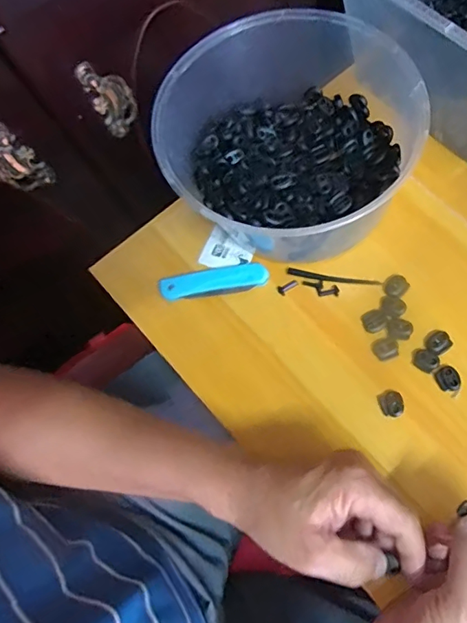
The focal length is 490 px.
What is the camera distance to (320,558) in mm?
290

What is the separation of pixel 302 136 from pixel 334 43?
9.2cm

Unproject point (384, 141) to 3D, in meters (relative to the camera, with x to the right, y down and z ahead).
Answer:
(0.154, -0.165, 0.467)

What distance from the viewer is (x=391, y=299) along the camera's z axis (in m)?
0.429

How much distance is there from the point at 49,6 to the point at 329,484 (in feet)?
1.449

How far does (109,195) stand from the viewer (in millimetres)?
658

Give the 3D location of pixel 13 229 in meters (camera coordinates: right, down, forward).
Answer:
(-0.242, -0.093, 0.654)

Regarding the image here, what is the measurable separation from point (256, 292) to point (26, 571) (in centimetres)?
27.0

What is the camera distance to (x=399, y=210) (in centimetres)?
44.8

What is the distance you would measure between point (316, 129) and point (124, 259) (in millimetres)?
230

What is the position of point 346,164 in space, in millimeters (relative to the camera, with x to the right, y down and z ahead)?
(116, -142, 471)

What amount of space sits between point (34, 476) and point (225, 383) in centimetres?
16.0

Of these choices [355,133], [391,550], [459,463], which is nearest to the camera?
[391,550]

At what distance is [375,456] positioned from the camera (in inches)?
15.22

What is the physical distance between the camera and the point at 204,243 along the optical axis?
50.0 centimetres

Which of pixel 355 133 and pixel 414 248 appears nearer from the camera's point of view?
pixel 414 248

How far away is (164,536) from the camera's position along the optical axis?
475 mm

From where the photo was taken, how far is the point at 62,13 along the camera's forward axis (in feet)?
1.529

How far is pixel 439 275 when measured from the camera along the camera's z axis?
422mm

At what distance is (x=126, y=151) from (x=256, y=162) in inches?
7.74

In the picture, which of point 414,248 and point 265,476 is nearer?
point 265,476

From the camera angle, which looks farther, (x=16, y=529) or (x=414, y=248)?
(x=414, y=248)

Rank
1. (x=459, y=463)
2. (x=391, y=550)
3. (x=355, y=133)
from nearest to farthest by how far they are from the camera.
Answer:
1. (x=391, y=550)
2. (x=459, y=463)
3. (x=355, y=133)
